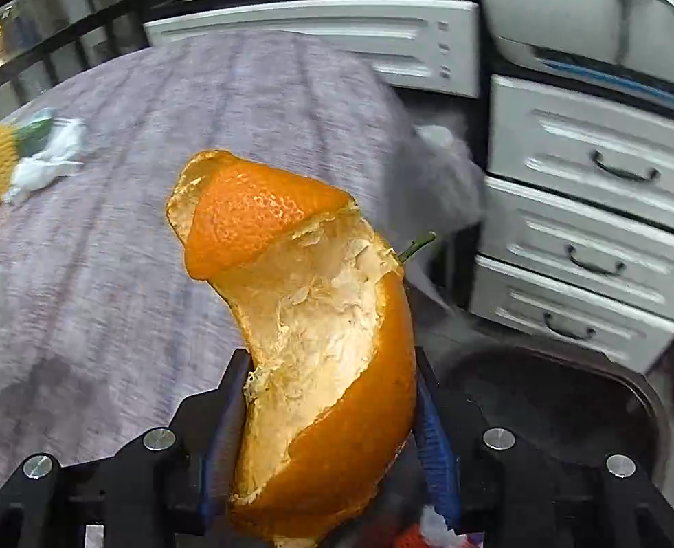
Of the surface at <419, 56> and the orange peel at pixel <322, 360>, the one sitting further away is the surface at <419, 56>.
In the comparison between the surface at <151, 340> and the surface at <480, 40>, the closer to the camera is the surface at <151, 340>.
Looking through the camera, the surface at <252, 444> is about four inches away.
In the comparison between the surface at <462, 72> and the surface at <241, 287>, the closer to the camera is the surface at <241, 287>.
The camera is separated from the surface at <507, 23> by seventeen inches.
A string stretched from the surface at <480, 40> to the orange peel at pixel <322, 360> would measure twenty-two inches.
